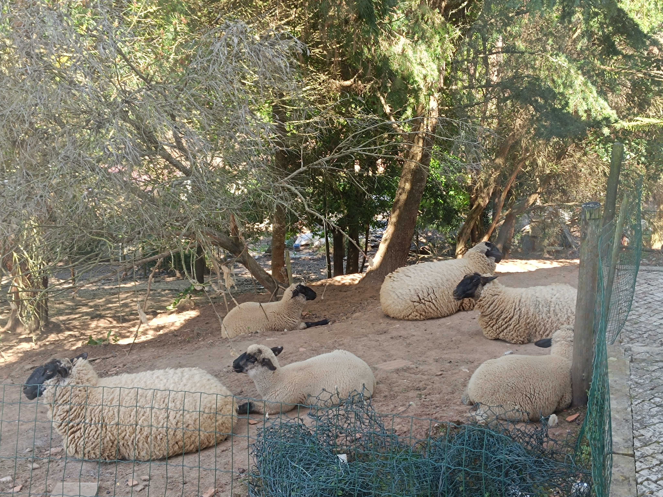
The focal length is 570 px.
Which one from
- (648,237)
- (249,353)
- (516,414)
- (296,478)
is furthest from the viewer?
(648,237)

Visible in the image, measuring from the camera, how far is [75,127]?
265 inches

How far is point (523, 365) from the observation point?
515cm

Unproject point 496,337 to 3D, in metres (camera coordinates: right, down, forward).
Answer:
(2.16, 1.17, 7.51)

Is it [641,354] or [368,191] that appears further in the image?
[368,191]

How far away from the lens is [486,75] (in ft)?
39.8

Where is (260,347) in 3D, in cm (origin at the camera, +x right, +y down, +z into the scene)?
(-76, 107, 618)

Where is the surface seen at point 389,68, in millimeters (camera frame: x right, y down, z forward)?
(1053, -3287, 10438)

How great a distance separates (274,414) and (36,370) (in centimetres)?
257

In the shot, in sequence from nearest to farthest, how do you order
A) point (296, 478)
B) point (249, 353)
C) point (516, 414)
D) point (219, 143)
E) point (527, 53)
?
point (296, 478)
point (516, 414)
point (249, 353)
point (219, 143)
point (527, 53)

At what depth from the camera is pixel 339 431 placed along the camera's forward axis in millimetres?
4559

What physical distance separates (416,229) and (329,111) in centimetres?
606

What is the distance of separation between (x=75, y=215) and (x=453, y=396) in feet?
16.8

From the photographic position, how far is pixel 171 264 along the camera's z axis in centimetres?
892

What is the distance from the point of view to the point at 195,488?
15.3ft

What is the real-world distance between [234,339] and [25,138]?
4.25 metres

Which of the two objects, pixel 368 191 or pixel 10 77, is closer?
pixel 10 77

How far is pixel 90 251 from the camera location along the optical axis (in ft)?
31.6

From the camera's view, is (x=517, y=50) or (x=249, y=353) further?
(x=517, y=50)

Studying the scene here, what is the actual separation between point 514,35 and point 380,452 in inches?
360

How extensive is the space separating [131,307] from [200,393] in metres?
9.39

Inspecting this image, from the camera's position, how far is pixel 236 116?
7723mm

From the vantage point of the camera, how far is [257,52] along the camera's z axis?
7789mm
